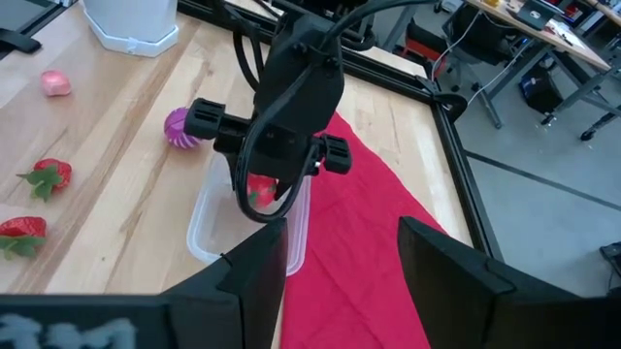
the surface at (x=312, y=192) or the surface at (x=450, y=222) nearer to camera surface at (x=312, y=192)
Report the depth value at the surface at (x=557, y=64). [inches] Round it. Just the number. 139
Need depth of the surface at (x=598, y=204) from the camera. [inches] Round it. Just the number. 107
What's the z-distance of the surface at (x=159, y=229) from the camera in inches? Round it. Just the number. 14
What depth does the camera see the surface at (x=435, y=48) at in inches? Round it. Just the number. 105
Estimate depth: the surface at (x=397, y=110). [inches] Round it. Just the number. 27
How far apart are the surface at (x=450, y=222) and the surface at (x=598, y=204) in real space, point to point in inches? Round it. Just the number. 124
